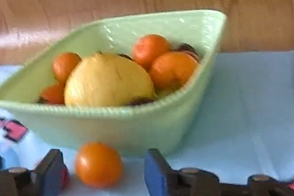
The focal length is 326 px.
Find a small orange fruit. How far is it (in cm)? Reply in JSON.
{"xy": [98, 164], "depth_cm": 19.3}
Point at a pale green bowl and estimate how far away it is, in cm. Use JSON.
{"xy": [110, 127], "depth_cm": 19.5}
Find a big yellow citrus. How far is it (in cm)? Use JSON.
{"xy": [109, 81], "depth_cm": 21.7}
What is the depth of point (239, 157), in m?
0.19
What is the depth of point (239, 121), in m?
0.22
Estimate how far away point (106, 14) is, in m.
0.41
